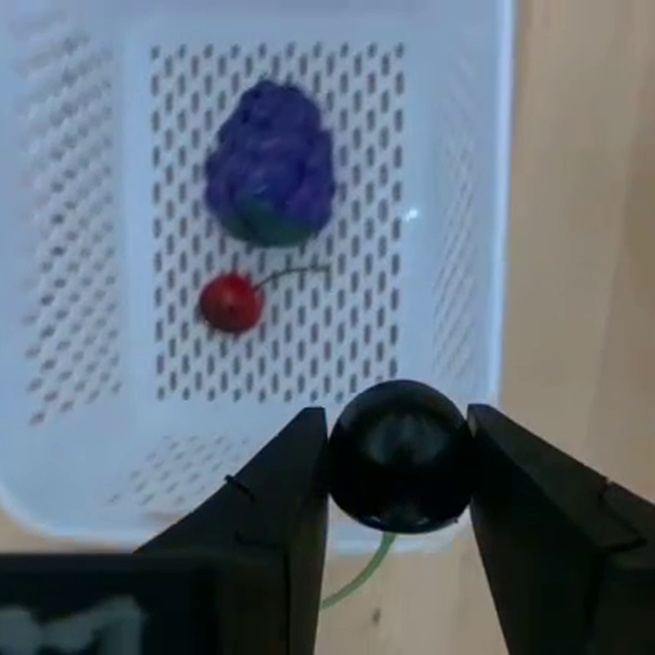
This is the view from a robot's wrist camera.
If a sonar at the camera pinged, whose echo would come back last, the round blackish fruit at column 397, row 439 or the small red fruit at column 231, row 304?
the small red fruit
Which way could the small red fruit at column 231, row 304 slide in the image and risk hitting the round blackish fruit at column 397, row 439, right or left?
right
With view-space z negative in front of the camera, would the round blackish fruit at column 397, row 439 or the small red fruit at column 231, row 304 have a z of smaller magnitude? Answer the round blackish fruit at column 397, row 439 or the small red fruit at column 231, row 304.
the round blackish fruit
